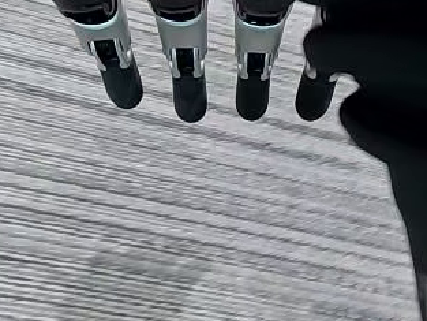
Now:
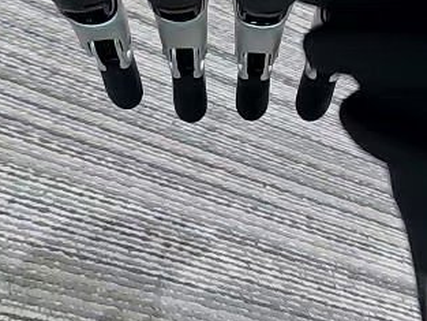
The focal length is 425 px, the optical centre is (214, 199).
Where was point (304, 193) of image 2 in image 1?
[381, 255]
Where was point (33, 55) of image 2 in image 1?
[141, 167]
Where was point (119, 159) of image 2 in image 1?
[223, 252]
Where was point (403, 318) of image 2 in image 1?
out of view
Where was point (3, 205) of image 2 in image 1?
[147, 312]
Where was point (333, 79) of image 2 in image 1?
on the gripper
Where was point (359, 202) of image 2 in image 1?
out of view
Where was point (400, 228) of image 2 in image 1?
out of view
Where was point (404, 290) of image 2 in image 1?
out of view
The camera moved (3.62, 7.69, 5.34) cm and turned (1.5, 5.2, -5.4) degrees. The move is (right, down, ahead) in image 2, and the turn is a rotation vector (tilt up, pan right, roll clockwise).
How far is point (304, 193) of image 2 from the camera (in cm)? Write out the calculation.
Same point in image 1: (381, 255)
Lens distortion: small
Without the rotation = (381, 255) rotated by (-1.5, -5.2, 5.4) degrees = (332, 278)
Parallax in y = 278 - 193 = 85 px
Pixels from centre = 278 - 199 = 79 px
Depth = (focal length * move down - pixels from centre * move ahead) / parallax = (425 * 7.69 - 79 * 5.34) / 85 = (3268.25 - 421.86) / 85 = 2846.39 / 85 = 33.5 cm
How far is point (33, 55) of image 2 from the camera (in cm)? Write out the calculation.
Same point in image 1: (141, 167)
Lens distortion: small
Without the rotation = (141, 167) rotated by (-1.5, -5.2, 5.4) degrees = (104, 169)
Parallax in y = 169 - 55 = 114 px
Pixels from centre = 169 - 199 = -30 px
Depth = (focal length * move down - pixels from centre * move ahead) / parallax = (425 * 7.69 - (-30) * 5.34) / 114 = (3268.25 - (-160.2)) / 114 = 3428.45 / 114 = 30.1 cm
